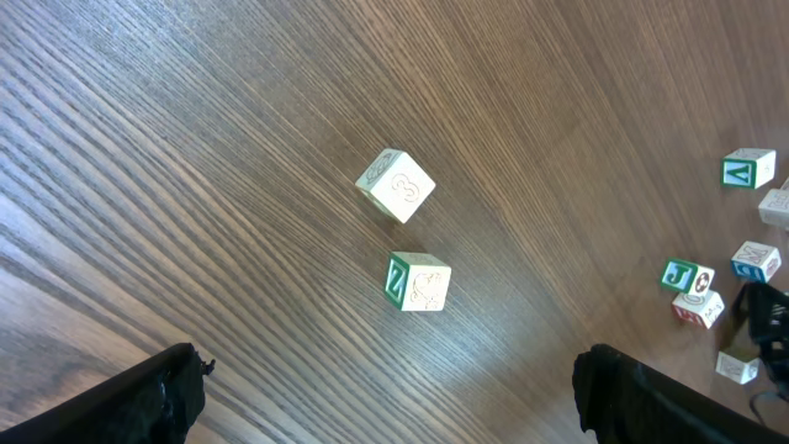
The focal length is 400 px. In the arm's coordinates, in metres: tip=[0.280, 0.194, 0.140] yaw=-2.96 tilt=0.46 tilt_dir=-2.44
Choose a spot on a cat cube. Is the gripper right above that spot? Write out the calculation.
Cat cube: pixel (396, 184)
Going straight down, the gripper lands at: (289, 221)
Gap right in the picture ≈ 0.054 m
Gap up in the picture ≈ 0.024 m
Picture right, in the arm's axes = (cos(yaw), sin(yaw)) = (cos(-2.96), sin(-2.96)) = (-0.984, -0.181)
Picture up, in the arm's axes = (-sin(yaw), cos(yaw)) = (0.181, -0.984)
Move = gap right × picture right + gap up × picture up = 0.054 × (-0.984, -0.181) + 0.024 × (0.181, -0.984) = (-0.049, -0.033) m
Target = tip + move = (0.280, 0.194) + (-0.049, -0.033) = (0.231, 0.161) m
Length of the move = √((-0.049)² + (-0.033)²) = 0.059 m
Lined up (within 0.02 m)? 0.059 ≥ 0.02, so no
